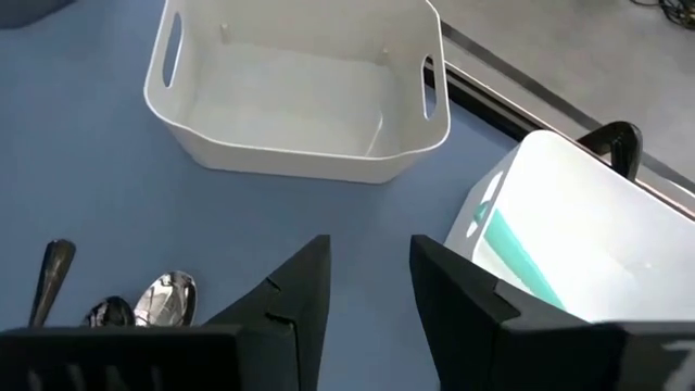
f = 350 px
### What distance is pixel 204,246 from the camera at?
It's about 0.262 meters away.

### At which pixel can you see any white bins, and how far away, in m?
299,92, 0.317 meters

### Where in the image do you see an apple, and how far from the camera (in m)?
I don't see any apple in this image.

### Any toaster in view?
no

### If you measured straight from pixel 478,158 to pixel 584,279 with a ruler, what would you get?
Somewhere around 0.140 meters.

